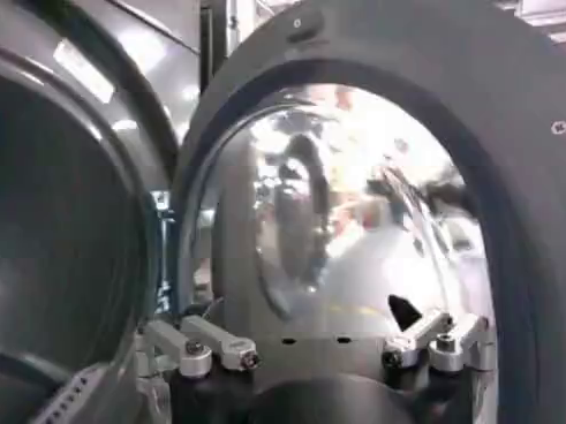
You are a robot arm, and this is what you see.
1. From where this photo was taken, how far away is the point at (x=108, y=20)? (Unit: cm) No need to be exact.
About 44 cm from the camera.
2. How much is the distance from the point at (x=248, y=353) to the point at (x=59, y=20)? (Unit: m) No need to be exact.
It's about 0.42 m.
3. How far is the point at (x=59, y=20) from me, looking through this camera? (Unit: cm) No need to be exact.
Its depth is about 40 cm.
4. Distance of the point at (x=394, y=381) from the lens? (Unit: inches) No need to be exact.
About 5 in from the camera.
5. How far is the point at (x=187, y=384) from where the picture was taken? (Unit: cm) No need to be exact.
Looks like 13 cm.
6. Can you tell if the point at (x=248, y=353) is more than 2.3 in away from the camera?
yes
